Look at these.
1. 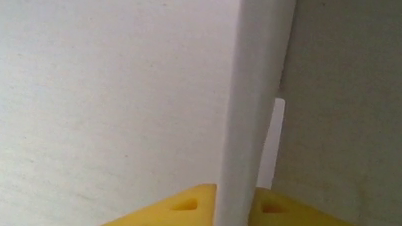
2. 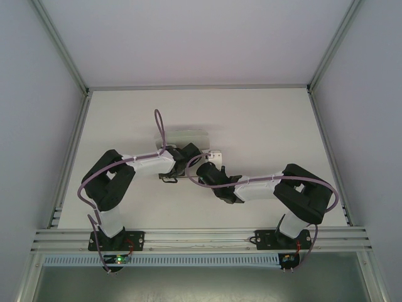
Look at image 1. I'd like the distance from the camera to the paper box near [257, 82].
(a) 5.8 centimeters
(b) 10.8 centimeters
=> (a)
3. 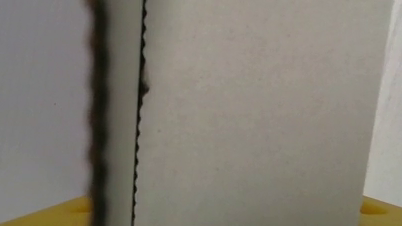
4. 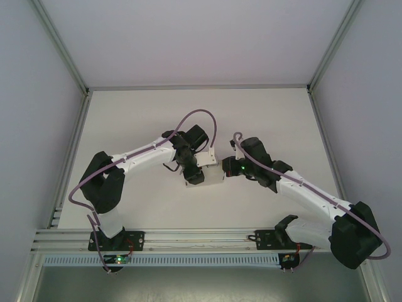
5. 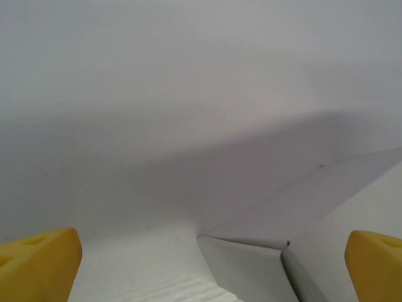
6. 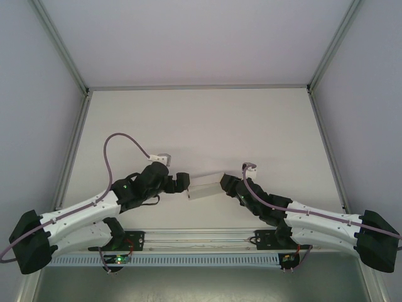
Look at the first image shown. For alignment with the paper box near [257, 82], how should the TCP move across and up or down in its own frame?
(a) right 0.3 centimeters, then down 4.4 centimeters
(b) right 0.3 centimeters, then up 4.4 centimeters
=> (b)
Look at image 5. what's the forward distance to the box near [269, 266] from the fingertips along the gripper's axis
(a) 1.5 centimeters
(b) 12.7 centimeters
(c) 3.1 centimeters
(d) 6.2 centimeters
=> (a)
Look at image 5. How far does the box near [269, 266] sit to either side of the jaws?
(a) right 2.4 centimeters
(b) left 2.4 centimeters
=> (a)
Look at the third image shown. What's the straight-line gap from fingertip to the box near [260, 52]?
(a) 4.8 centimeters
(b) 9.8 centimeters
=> (a)
